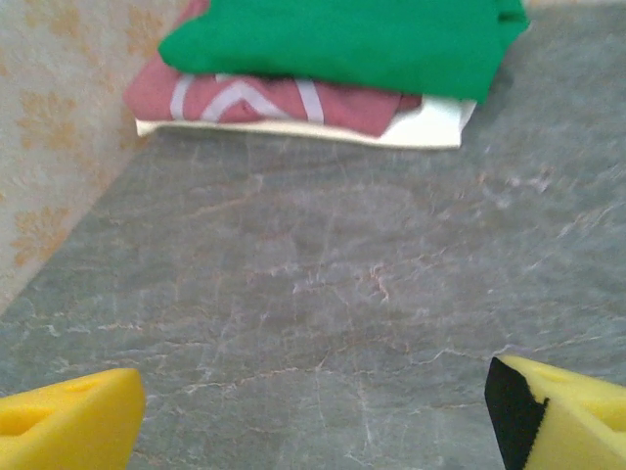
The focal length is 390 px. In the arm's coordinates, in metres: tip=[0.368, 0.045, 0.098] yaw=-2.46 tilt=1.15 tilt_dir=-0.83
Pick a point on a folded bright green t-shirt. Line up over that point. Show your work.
Folded bright green t-shirt: pixel (342, 41)
Going straight down, the gripper lands at: (346, 449)
Gap right in the image ≈ 0.019 m
Gap up in the image ≈ 0.219 m
Image right, in the arm's axes = (cos(yaw), sin(yaw)) = (cos(-2.46), sin(-2.46)) = (-0.777, -0.630)
Image up, in the arm's axes = (-sin(yaw), cos(yaw)) = (0.630, -0.777)
Move = gap right * image right + gap up * image up = 0.019 * (-0.777, -0.630) + 0.219 * (0.630, -0.777) = (0.123, -0.182) m
Target = tip + move = (0.368, 0.045) + (0.123, -0.182) = (0.491, -0.137) m
Length of the move = sqrt(0.123^2 + (-0.182)^2) = 0.220 m
Lined up to begin with (within 0.02 m)? 0.220 >= 0.02, so no
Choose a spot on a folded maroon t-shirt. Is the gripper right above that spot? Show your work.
Folded maroon t-shirt: pixel (284, 98)
Going straight down, the gripper lands at: (346, 449)
Gap right in the image ≈ -0.025 m
Gap up in the image ≈ 0.209 m
Image right, in the arm's axes = (cos(yaw), sin(yaw)) = (cos(-2.46), sin(-2.46)) = (-0.777, -0.630)
Image up, in the arm's axes = (-sin(yaw), cos(yaw)) = (0.630, -0.777)
Move = gap right * image right + gap up * image up = -0.025 * (-0.777, -0.630) + 0.209 * (0.630, -0.777) = (0.151, -0.147) m
Target = tip + move = (0.368, 0.045) + (0.151, -0.147) = (0.519, -0.102) m
Length of the move = sqrt(0.151^2 + (-0.147)^2) = 0.211 m
Lined up (within 0.02 m)? 0.211 >= 0.02, so no
